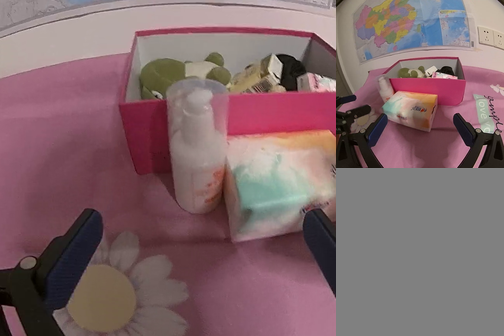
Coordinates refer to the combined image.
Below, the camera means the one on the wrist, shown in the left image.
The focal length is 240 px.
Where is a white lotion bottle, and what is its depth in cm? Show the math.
Pixel: (198, 152)
Edge pixels: (169, 145), (227, 145)
Size in pixels = 227 − 169 = 58 px
True size ≈ 4.5 cm
Depth = focal length × true size ÷ size in pixels = 240 × 4.5 ÷ 58 = 18.6 cm
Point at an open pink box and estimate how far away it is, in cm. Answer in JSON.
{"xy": [289, 117], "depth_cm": 21.9}
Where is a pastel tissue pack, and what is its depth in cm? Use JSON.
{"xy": [285, 180], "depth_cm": 17.2}
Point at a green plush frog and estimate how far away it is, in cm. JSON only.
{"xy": [169, 74], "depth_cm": 29.8}
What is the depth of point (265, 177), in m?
0.174
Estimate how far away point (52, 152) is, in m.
0.270
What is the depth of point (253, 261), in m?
0.179
